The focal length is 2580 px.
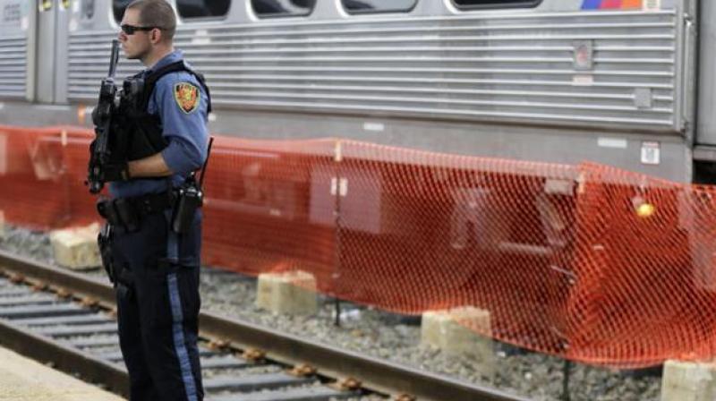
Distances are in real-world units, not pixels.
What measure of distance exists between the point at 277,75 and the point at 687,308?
22.8 ft

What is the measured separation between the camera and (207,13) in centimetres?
2230

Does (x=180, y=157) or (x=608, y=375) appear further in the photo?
(x=608, y=375)

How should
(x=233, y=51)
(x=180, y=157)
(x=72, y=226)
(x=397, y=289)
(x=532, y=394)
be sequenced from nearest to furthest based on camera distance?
(x=180, y=157) → (x=532, y=394) → (x=397, y=289) → (x=233, y=51) → (x=72, y=226)

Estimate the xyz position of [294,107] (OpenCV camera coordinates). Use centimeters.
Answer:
(-50, -73, 2047)

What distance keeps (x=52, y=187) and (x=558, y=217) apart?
37.6ft

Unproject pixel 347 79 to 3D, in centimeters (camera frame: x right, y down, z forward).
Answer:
(-8, -91, 1936)

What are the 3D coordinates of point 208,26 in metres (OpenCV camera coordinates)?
(-1.28, -1.50, 22.19)

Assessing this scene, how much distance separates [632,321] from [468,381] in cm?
118

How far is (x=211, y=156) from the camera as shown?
22.8m

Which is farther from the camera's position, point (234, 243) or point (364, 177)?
point (234, 243)

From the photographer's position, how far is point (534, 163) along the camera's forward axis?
16312mm

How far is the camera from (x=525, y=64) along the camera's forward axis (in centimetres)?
1647

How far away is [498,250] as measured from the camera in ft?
55.8

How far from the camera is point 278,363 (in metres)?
15.9

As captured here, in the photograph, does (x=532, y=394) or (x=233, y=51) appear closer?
(x=532, y=394)

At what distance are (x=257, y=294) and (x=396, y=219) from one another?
243cm

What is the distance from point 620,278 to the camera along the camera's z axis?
48.5 feet

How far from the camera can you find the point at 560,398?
14.8 meters

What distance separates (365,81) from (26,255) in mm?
7176

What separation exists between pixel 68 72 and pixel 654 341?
13.4m

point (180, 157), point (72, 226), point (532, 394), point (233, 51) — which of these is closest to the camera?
point (180, 157)

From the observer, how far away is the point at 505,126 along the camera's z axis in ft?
55.3
